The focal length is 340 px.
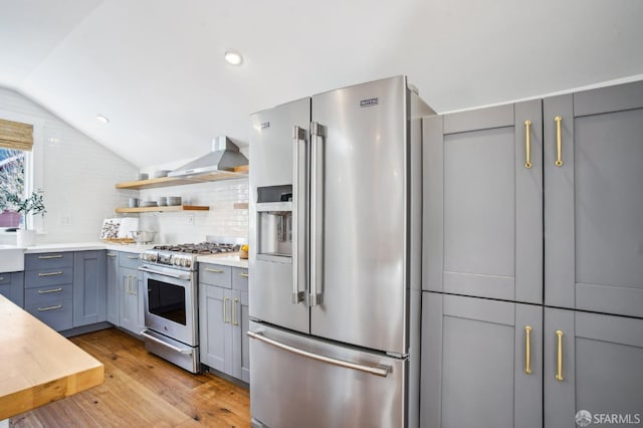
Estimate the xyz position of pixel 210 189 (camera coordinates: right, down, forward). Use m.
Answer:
(-1.28, -0.28, 3.90)

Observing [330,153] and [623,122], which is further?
[330,153]

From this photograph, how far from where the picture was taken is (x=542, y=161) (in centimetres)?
139

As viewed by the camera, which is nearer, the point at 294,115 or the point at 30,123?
the point at 294,115

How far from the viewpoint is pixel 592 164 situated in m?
1.30

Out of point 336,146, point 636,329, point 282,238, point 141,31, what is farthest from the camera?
point 141,31

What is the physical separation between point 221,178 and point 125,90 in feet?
4.04

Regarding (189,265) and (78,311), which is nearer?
(189,265)

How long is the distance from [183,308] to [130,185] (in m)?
2.36

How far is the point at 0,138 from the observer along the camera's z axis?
3791 mm

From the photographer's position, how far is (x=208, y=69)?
2701mm

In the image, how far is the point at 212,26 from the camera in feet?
7.64

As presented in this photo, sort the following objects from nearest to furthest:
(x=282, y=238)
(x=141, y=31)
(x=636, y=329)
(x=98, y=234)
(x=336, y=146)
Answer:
(x=636, y=329) < (x=336, y=146) < (x=282, y=238) < (x=141, y=31) < (x=98, y=234)

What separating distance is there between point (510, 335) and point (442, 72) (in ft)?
4.90

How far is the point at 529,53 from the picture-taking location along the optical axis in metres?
1.78

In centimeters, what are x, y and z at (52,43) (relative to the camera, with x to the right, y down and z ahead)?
(-241, -153, 304)

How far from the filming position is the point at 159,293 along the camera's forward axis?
3.12 meters

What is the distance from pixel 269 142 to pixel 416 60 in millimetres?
1004

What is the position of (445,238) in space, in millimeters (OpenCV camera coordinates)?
(588, 117, 1601)

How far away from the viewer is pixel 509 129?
146 cm

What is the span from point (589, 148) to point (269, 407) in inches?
78.9

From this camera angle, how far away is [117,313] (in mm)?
3764

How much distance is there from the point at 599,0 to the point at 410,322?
65.4 inches
